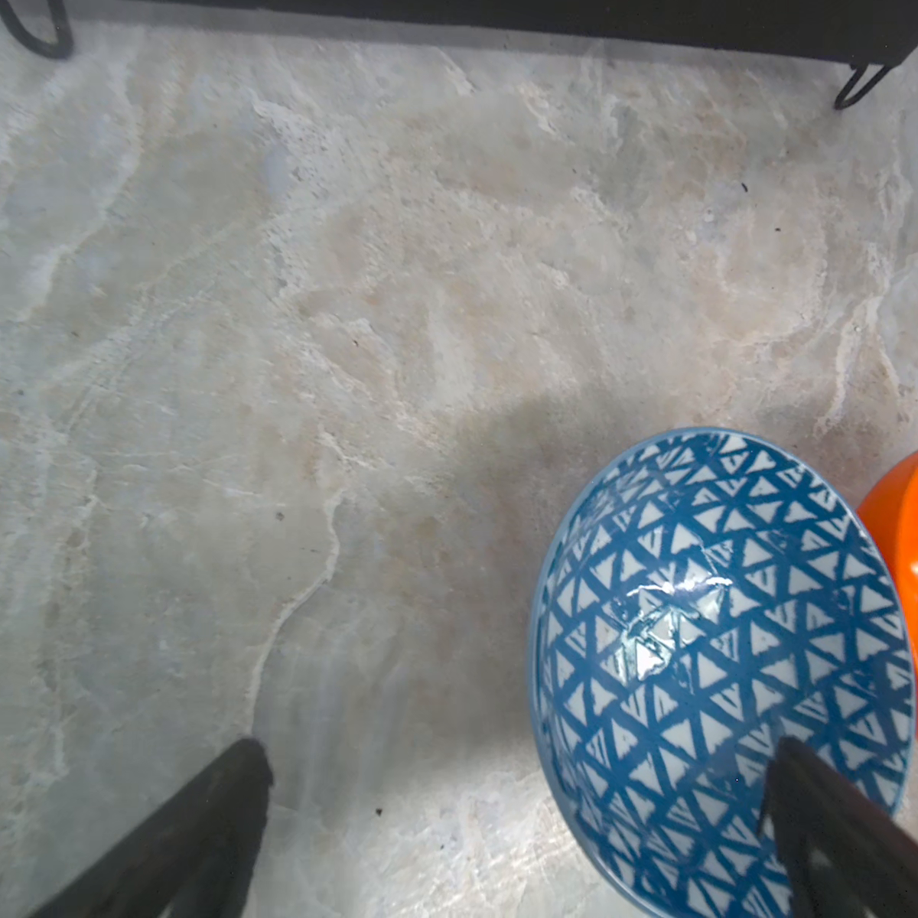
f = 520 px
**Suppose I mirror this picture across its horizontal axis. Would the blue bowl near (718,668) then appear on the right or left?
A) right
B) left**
A)

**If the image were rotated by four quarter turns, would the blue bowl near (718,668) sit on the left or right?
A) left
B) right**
B)

